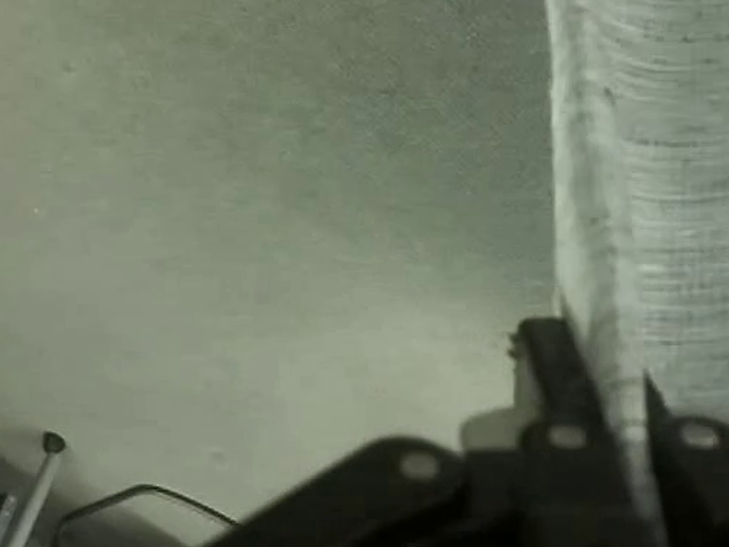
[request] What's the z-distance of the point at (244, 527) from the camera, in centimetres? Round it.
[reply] ~11 cm
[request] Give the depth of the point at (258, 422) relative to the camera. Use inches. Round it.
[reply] ~116 in
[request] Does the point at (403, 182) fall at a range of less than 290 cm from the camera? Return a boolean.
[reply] true
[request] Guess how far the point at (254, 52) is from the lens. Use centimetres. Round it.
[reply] ~195 cm
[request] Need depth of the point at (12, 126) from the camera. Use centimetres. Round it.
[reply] ~224 cm
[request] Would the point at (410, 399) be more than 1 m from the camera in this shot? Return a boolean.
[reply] true
